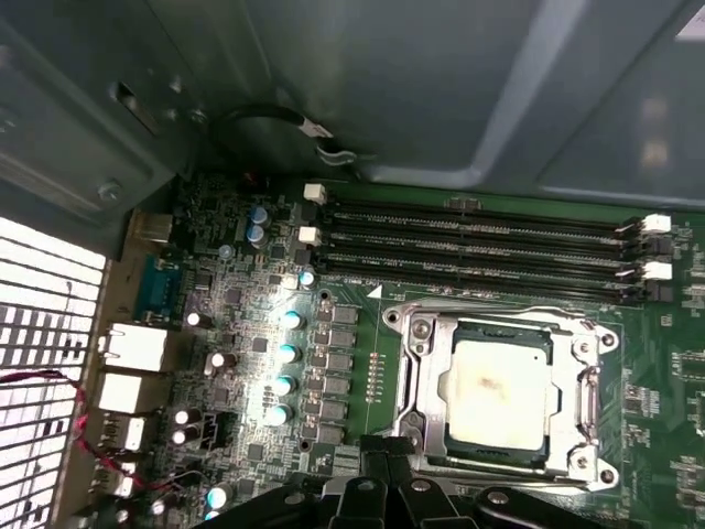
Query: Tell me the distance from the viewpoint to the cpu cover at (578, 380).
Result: about 181mm
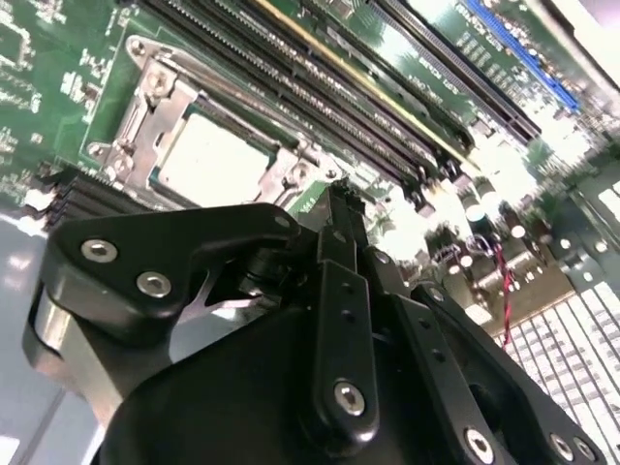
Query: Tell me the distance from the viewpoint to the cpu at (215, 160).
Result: about 170mm
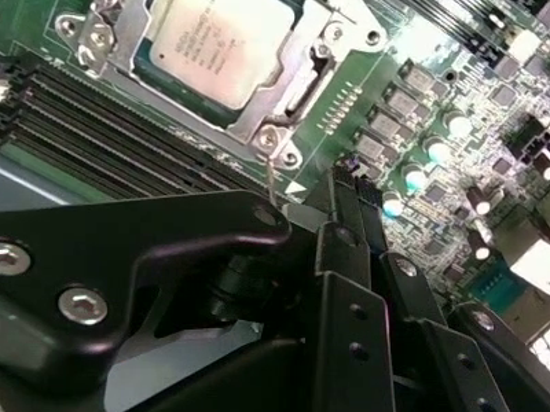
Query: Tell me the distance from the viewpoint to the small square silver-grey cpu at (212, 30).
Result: about 191mm
